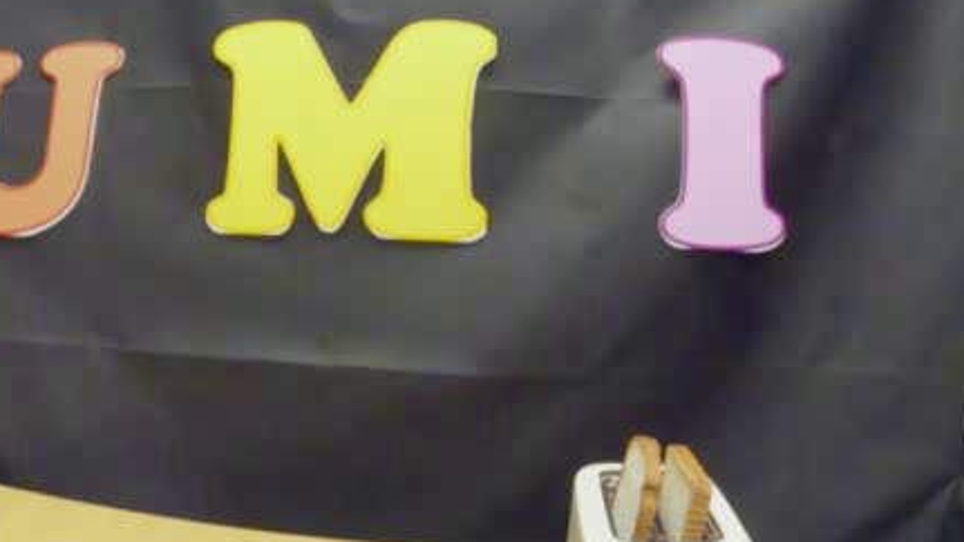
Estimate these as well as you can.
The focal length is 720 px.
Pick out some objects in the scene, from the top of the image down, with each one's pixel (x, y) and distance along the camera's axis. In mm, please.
1. colorful foam letter: [412, 110]; 822 mm
2. colorful foam letter: [721, 204]; 848 mm
3. bread slice: [634, 507]; 527 mm

